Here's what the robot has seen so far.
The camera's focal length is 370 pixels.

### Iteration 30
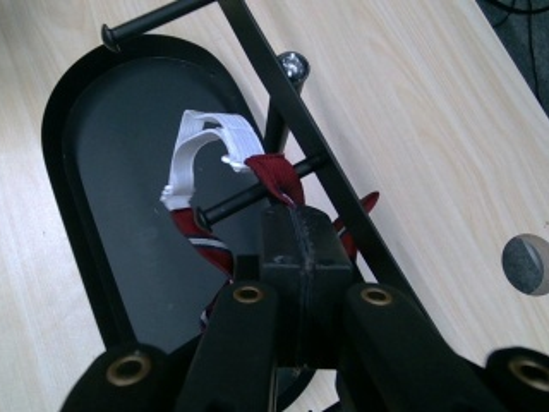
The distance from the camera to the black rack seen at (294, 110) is 12.4 cm.

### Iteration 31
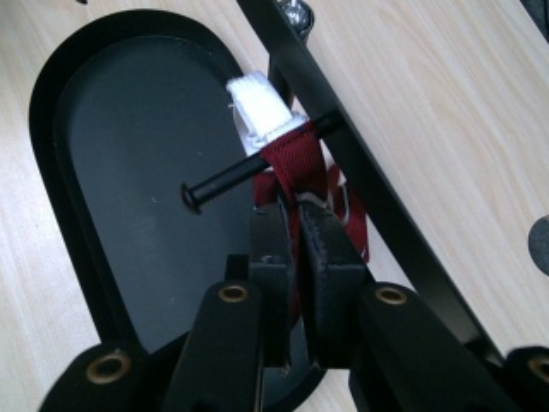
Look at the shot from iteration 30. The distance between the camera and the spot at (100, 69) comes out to 29.9 cm.
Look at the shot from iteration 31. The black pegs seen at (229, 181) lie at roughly 9.5 cm from the camera.
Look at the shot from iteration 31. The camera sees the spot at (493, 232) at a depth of 28.8 cm.
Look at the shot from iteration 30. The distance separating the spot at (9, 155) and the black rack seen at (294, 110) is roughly 27.6 cm.
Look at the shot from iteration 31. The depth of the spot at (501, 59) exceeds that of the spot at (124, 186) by 4.6 cm.
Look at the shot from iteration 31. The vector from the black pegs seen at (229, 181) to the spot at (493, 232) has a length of 26.2 cm.
